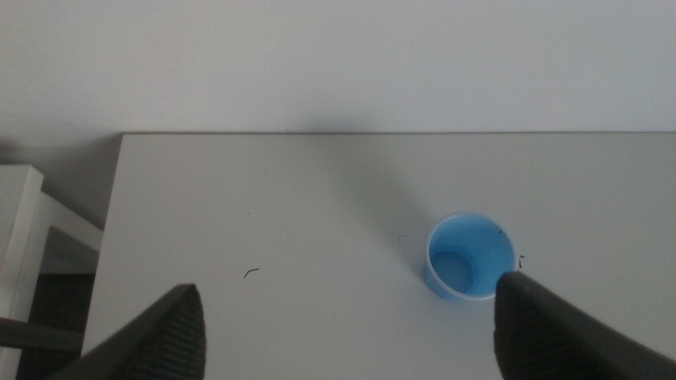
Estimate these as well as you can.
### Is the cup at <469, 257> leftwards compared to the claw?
no

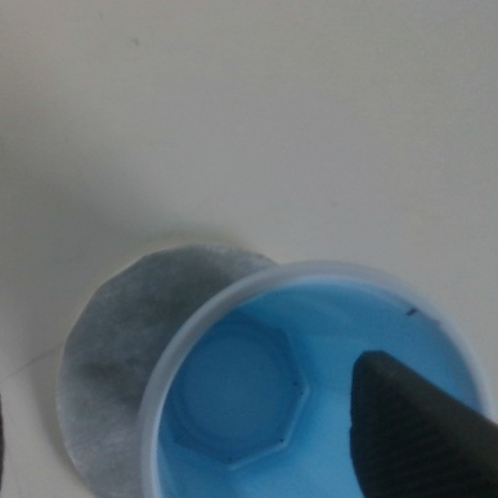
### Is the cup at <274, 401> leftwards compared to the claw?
no

